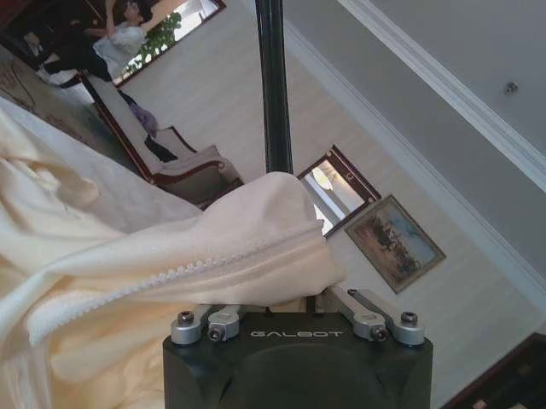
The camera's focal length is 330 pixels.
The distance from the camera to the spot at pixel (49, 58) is 308.9 centimetres.
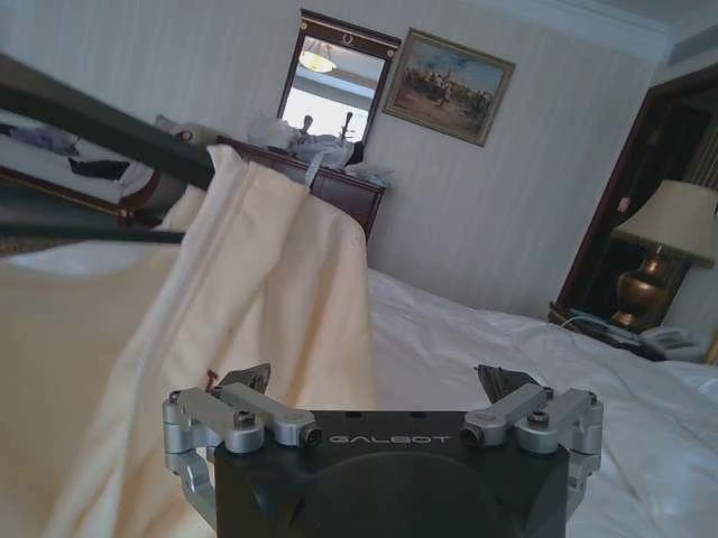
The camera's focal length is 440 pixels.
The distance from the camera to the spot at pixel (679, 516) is 55.0 centimetres.
